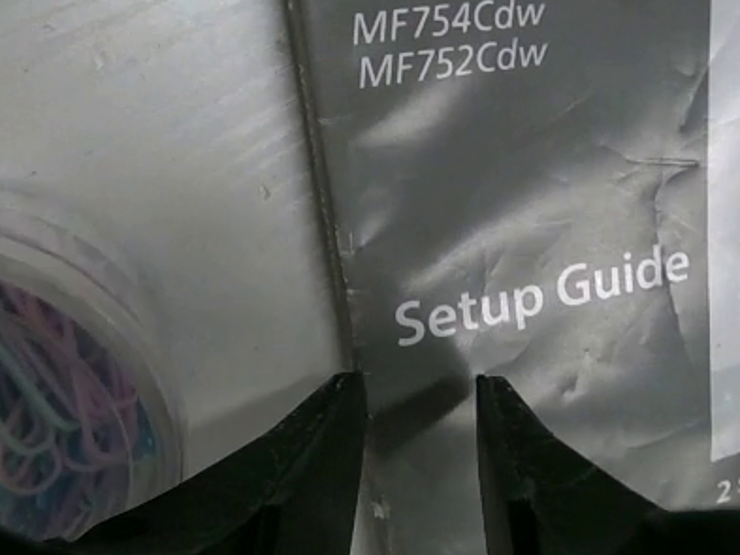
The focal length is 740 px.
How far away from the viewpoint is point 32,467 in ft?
0.328

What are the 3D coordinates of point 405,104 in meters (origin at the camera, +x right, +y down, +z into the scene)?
(0.007, -0.033, 0.141)

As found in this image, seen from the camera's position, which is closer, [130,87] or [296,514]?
[296,514]

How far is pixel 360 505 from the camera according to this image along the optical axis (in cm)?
16.3

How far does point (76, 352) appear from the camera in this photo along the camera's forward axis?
97 millimetres

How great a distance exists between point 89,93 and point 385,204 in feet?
0.181

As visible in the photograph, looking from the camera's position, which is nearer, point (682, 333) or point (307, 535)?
point (307, 535)

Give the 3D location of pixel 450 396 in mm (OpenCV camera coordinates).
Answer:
(18, 26, 158)

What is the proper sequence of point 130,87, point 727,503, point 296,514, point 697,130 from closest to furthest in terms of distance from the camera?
point 296,514
point 130,87
point 697,130
point 727,503

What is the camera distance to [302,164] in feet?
0.473

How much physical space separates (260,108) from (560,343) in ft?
0.263

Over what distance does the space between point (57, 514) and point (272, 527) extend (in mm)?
39

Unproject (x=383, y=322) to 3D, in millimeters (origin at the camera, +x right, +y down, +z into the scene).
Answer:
(3, 9, 151)

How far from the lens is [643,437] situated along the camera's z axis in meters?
0.172

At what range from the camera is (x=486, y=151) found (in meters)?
0.147

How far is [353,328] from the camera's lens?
5.92 inches

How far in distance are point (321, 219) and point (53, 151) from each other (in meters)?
0.048

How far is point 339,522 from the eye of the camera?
0.127 metres

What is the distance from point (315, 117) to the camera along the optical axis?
140 mm

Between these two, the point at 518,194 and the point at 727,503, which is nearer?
the point at 518,194

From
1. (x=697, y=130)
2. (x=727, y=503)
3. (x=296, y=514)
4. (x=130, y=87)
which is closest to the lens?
(x=296, y=514)

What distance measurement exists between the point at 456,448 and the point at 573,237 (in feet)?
0.174

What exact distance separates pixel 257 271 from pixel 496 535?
6.8 centimetres
